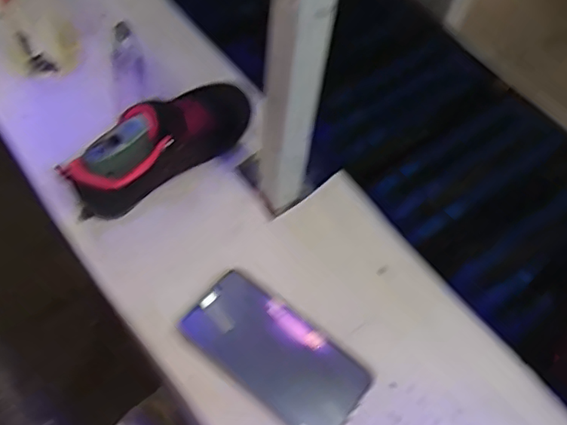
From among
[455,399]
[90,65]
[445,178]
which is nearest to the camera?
[455,399]

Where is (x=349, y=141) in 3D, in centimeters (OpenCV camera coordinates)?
(8.6, -9.3, 76.0)

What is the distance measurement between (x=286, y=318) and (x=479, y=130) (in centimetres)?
40.5

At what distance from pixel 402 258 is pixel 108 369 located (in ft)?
2.686

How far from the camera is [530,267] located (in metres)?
0.643

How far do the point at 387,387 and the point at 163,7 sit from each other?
531 mm

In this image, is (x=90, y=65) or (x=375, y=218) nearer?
(x=375, y=218)

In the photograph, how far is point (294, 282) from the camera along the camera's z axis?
0.540 meters

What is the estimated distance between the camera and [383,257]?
558 mm

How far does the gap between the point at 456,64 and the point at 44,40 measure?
1.694 feet

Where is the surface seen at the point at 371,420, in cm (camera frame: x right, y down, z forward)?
(7.1, 16.9, 47.6)

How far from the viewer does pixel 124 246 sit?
55.2cm

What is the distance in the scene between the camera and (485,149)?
0.747m

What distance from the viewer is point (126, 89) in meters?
0.645

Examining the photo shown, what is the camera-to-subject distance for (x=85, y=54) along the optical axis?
25.27 inches

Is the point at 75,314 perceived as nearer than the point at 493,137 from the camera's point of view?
No

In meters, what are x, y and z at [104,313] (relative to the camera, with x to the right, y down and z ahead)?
(-0.371, 0.210, 1.210)

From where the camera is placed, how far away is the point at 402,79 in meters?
0.775

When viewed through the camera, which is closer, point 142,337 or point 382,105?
point 142,337

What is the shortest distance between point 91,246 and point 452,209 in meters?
0.407

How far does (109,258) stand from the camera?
546mm

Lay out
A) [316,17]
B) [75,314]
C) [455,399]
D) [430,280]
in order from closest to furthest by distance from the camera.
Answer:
1. [316,17]
2. [455,399]
3. [430,280]
4. [75,314]

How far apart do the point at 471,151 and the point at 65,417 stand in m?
0.930
